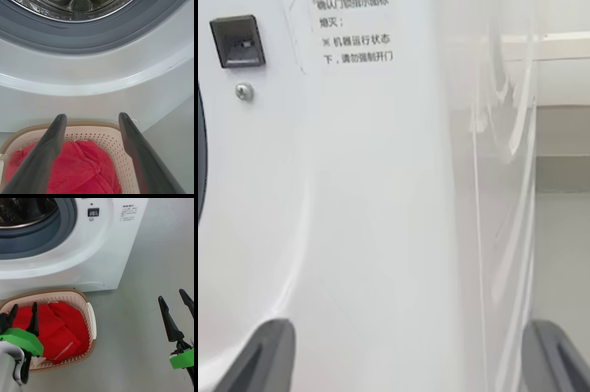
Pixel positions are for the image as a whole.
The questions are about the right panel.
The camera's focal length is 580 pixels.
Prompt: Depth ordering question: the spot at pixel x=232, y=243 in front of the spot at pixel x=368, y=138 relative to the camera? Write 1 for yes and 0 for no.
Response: 0

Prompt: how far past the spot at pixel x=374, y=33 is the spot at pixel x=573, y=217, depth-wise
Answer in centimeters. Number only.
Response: 78

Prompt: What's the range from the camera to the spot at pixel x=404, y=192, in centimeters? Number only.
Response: 27

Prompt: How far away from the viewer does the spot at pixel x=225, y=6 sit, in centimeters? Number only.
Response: 27

